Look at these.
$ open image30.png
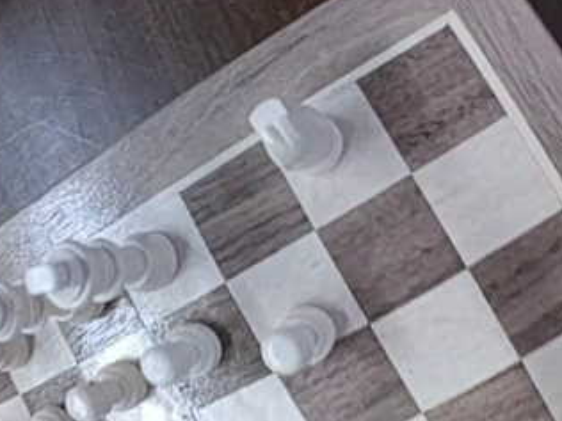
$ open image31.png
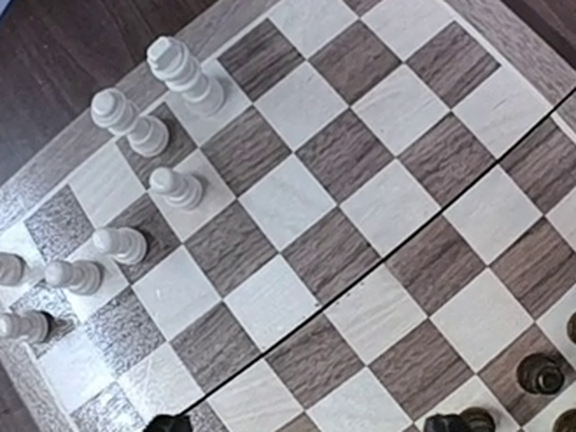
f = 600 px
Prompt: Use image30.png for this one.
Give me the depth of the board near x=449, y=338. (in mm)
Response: The camera is 156 mm from the board near x=449, y=338.

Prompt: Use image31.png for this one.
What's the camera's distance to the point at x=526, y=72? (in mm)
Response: About 232 mm from the camera.

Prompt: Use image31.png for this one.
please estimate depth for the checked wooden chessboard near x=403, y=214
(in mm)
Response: Depth: 235 mm.

